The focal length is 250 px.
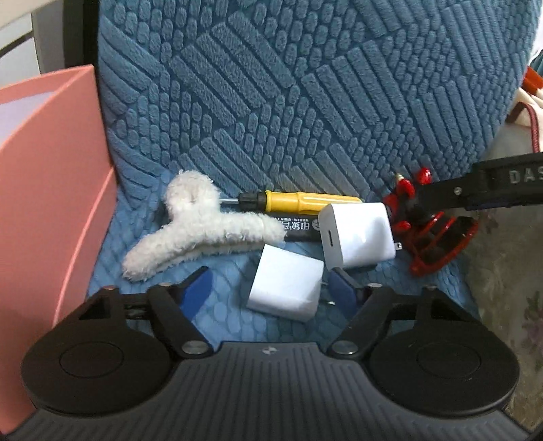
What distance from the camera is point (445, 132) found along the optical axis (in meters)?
0.180

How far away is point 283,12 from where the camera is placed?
0.120 metres

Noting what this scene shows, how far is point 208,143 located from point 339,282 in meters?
0.132

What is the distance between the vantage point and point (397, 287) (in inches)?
7.60

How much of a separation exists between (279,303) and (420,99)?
0.608ft

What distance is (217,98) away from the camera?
159 mm

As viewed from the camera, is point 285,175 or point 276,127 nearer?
point 276,127

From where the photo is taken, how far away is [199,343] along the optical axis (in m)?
0.062

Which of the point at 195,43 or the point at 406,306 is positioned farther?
the point at 195,43

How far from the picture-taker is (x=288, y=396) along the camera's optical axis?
0.146 feet

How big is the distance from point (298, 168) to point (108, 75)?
0.164 metres

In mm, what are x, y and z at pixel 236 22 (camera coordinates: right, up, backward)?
(-21, 116, -123)

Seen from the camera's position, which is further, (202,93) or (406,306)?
(202,93)

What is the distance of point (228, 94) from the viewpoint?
15.8 centimetres

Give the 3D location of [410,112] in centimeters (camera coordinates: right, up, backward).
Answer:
(11.3, 8.0, -17.2)

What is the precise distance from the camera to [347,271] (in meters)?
0.194

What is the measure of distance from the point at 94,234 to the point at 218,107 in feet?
0.421

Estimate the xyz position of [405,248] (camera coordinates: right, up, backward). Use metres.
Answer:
(0.123, -0.033, -0.208)

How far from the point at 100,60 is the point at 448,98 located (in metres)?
0.265

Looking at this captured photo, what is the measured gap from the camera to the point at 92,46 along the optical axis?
11.5cm

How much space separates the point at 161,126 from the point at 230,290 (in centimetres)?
12.8
